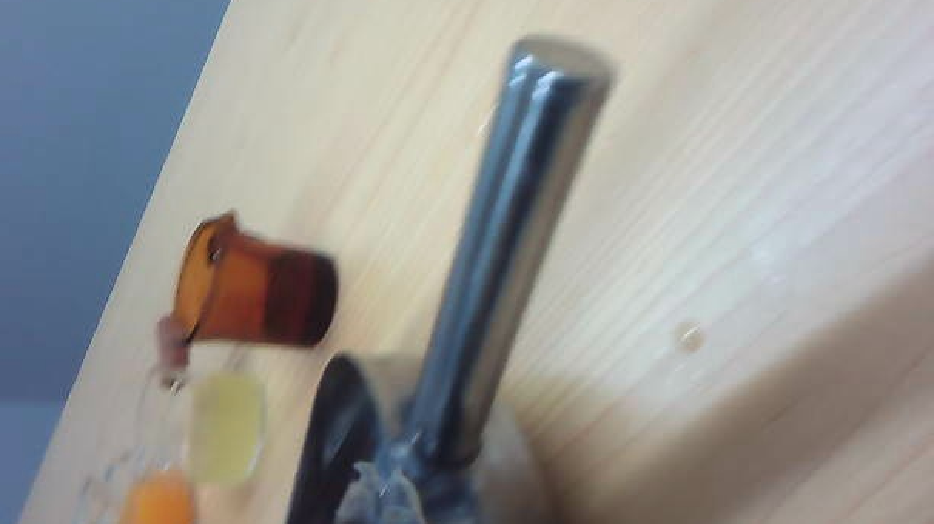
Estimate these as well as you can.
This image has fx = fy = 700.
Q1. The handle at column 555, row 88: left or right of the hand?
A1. Hmm, right.

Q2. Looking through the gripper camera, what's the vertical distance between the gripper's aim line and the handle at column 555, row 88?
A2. Move 4.1 cm up.

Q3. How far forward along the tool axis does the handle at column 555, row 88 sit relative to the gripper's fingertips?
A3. Approx. 4.5 cm.

